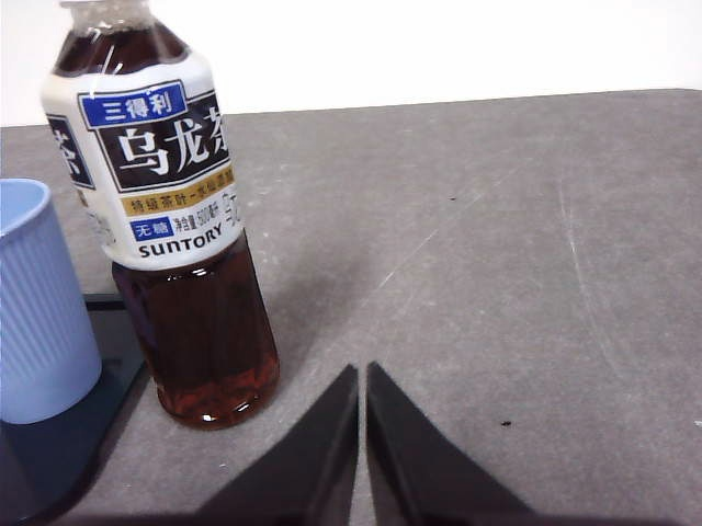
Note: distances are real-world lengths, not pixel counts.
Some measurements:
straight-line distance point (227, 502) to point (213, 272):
14.4 centimetres
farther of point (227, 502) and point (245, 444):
point (245, 444)
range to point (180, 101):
16.9 centimetres
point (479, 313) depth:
31.3 centimetres
